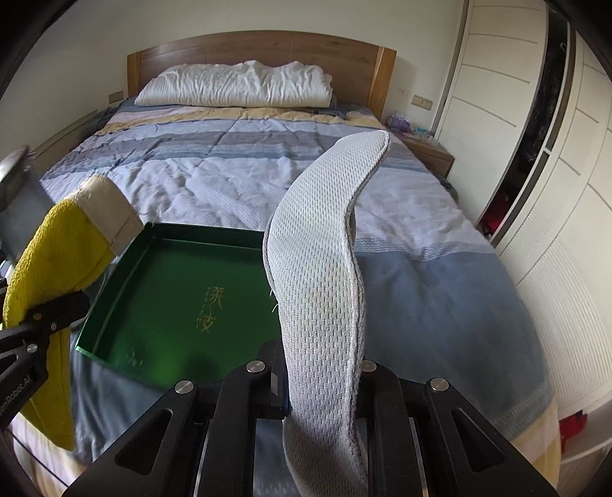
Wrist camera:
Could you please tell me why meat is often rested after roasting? Resting lets the juices settle back into the meat, so less is lost when it is carved.
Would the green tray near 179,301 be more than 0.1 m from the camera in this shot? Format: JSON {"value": true}
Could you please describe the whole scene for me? A black gripper is holding a long, pale, textured fabric item in front of a bed with striped bedding. A green tray rests on the bed, and another gripper at the left is by a yellow item with a pale end. Behind them are a wooden headboard, a white pillow and white wardrobe doors.
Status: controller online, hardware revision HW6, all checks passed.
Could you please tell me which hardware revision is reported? HW6
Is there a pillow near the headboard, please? Yes, there is.
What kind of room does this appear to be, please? A bedroom.
